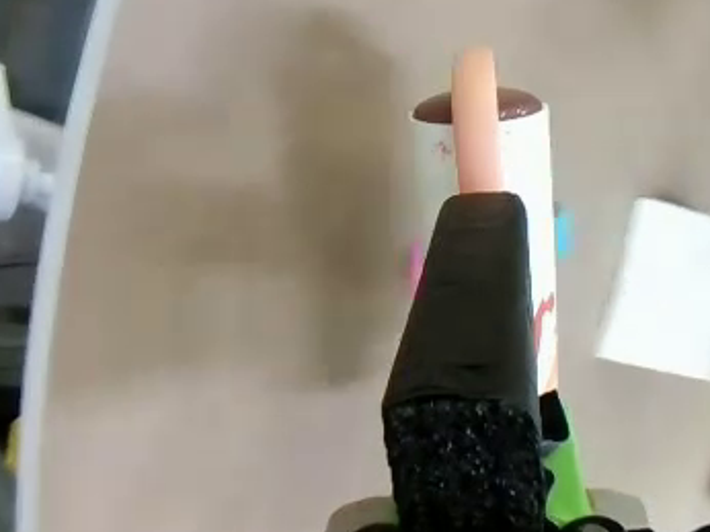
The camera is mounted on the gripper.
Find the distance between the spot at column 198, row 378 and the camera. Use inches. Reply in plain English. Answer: Roughly 9.3 in from the viewpoint.
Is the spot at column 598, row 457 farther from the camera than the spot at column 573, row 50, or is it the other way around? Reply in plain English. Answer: That's the spot at column 598, row 457.
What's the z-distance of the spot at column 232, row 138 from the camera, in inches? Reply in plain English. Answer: Depth: 8.7 in.
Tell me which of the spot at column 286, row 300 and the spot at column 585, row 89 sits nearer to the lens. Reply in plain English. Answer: Should be the spot at column 286, row 300.
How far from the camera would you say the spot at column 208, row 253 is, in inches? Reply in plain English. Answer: I'd estimate 9.0 in.
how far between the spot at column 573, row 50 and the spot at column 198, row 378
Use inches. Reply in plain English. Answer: 9.2 in
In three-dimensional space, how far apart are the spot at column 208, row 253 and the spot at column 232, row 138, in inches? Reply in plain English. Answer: Approximately 1.4 in.
